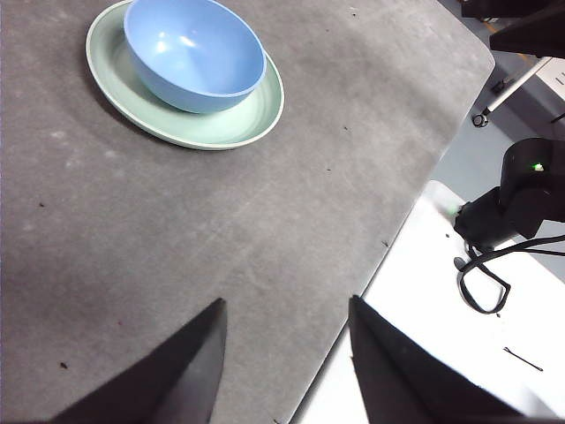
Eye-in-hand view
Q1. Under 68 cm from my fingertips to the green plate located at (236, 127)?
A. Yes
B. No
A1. A. Yes

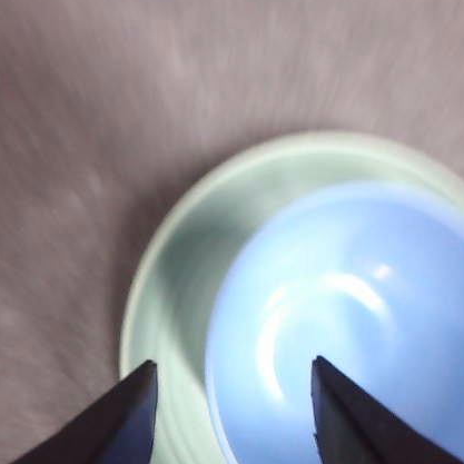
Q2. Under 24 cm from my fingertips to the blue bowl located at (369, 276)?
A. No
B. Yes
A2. B. Yes

